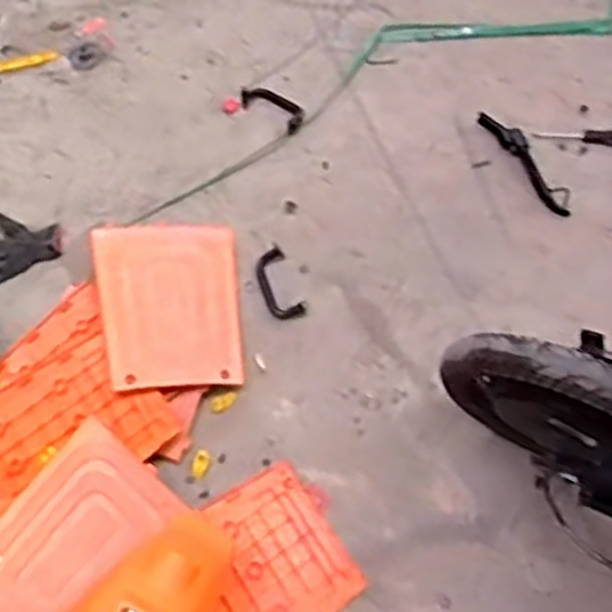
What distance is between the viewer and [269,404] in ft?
4.826

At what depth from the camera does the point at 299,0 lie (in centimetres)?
189.8

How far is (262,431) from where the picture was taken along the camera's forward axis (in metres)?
1.455

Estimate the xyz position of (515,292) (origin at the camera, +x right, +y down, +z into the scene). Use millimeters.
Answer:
(389, -28, 1576)

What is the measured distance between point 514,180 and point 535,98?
208 millimetres

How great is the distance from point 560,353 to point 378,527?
1.488 feet

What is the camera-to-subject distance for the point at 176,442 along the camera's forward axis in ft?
4.639

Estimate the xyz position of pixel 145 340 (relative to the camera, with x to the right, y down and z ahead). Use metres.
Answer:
(-0.279, 0.059, 1.434)

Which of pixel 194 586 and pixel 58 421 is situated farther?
pixel 58 421

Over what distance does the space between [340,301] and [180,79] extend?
0.630 m

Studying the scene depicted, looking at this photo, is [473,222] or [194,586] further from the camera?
[473,222]

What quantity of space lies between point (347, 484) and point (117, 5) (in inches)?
47.32

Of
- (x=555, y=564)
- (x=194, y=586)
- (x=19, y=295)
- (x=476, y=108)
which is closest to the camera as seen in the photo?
(x=194, y=586)

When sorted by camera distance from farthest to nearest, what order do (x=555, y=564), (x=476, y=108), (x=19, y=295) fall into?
(x=476, y=108)
(x=19, y=295)
(x=555, y=564)

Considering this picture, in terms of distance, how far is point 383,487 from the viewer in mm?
1433

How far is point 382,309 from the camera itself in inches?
61.23

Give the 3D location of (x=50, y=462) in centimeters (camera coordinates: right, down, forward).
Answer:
(-40.4, 24.6, 131.7)

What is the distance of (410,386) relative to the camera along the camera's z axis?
4.878 feet

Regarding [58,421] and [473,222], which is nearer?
[58,421]

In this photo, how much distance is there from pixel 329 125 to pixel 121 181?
451mm

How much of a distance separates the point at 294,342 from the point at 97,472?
412 mm

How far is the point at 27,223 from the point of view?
5.298ft

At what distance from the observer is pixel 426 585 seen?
1347mm
